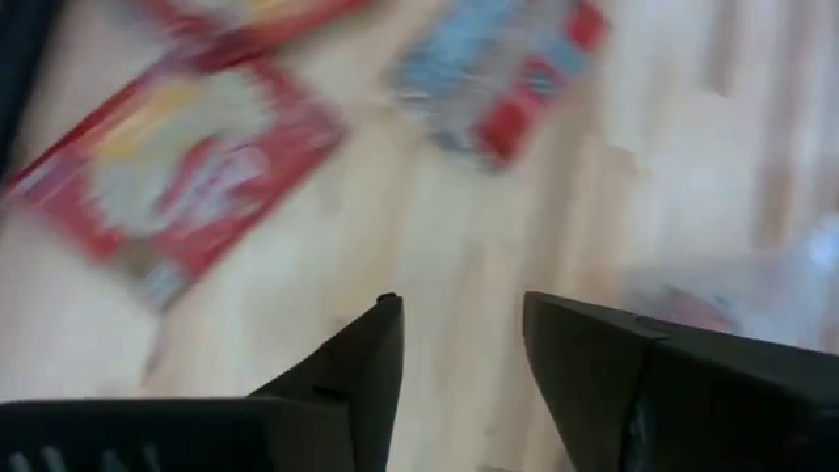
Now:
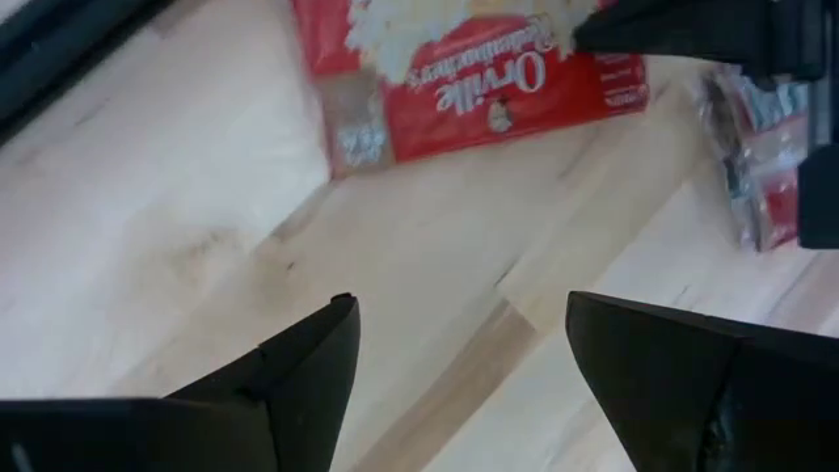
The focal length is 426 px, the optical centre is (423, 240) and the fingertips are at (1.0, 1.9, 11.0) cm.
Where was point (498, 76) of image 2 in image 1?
[231, 177]
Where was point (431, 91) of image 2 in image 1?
[189, 217]
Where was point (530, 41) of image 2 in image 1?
[239, 142]
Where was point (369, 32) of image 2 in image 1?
[120, 208]
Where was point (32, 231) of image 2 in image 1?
out of view
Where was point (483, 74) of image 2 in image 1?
[219, 182]
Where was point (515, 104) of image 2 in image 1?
[255, 187]
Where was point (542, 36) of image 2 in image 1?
[243, 136]
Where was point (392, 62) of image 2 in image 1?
[146, 217]
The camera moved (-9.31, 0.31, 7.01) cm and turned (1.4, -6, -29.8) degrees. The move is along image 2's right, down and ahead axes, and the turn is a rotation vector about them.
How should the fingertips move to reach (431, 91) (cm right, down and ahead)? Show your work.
Same point in image 1: (189, 217)
Lens distortion: small
Corrected for the turn = (189, 217) rotated by (-1.4, 6, 29.8) degrees = (280, 131)
Shift in x = 280 - 431 = -151 px
Pixels from centre = 280 - 423 = -143 px
Depth = (focal length * move right - pixels from centre * move ahead) / shift = (426 * (-9.31) - (-143) * 7.01) / (-151) = (-3966.06 - (-1002.43)) / (-151) = -2963.63 / (-151) = 19.6 cm
Right of the camera = (x - centre x) * depth / focal length = (431 - 423) * 19.6 / 426 = 0.4 cm
Down from the camera = (y - centre y) * depth / focal length = (91 - 240) * 19.6 / 426 = -6.9 cm
Offset = (right, down, depth) - fingertips = (0.4, -6.9, 19.6) - (1.0, 1.9, 11.0) = (-0.6, -8.8, 8.6) cm
Between the fingers? no
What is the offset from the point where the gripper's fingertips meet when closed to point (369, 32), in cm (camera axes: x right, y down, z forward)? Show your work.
Same point in image 1: (120, 208)
Lens distortion: small
Corrected for the turn = (120, 208) rotated by (-1.4, 6, 29.8) degrees = (231, 94)
Shift in x = 231 - 369 = -138 px
Pixels from centre = 231 - 423 = -192 px
Depth = (focal length * move right - pixels from centre * move ahead) / shift = (426 * (-9.31) - (-192) * 7.01) / (-138) = (-3966.06 - (-1345.92)) / (-138) = -2620.14 / (-138) = 19.0 cm
Right of the camera = (x - centre x) * depth / focal length = (369 - 423) * 19.0 / 426 = -2.4 cm
Down from the camera = (y - centre y) * depth / focal length = (32 - 240) * 19.0 / 426 = -9.3 cm
Offset = (right, down, depth) - fingertips = (-2.4, -9.3, 19.0) - (1.0, 1.9, 11.0) = (-3.4, -11.2, 8.0) cm
Between the fingers? no
